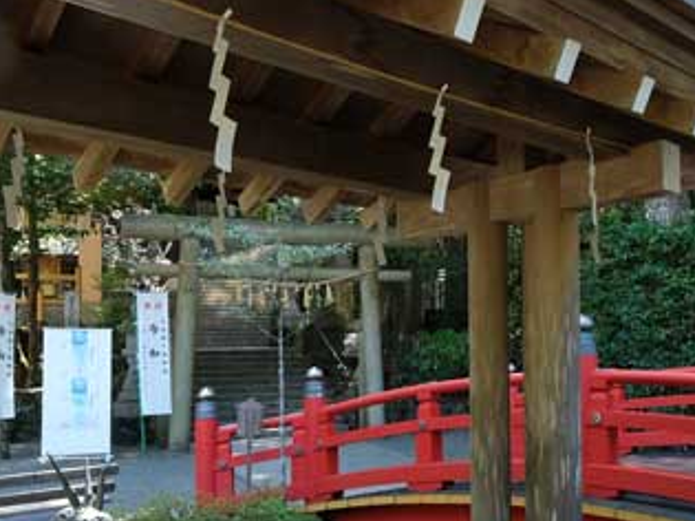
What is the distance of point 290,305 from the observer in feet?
61.7

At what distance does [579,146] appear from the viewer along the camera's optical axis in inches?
139

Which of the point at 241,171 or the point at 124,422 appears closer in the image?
the point at 241,171

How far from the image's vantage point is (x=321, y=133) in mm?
3599

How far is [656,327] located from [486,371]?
7.00m

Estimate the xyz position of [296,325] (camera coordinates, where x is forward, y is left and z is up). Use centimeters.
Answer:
(1821, 98, -133)

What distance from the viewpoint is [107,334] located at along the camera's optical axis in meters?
7.09

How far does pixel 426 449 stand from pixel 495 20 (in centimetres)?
435

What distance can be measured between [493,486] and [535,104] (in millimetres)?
1690

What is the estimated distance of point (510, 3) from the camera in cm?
219

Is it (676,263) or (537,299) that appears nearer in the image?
(537,299)

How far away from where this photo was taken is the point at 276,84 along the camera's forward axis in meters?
3.56

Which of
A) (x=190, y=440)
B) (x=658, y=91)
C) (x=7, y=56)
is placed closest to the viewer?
(x=7, y=56)

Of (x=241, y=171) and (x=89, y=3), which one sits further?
(x=241, y=171)

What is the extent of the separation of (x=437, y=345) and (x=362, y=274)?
2.13 m

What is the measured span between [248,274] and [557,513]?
31.5 feet

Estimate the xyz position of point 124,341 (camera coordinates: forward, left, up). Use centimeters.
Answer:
(1548, 376, -137)

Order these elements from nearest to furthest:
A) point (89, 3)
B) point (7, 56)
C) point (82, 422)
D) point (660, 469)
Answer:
1. point (89, 3)
2. point (7, 56)
3. point (660, 469)
4. point (82, 422)

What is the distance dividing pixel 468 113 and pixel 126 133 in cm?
117

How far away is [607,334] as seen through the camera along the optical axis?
10.6m

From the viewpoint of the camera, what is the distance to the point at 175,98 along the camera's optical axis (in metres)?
3.06

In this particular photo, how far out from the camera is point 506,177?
12.3ft

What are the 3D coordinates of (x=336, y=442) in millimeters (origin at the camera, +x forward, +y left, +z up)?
(6730, 61, -1383)
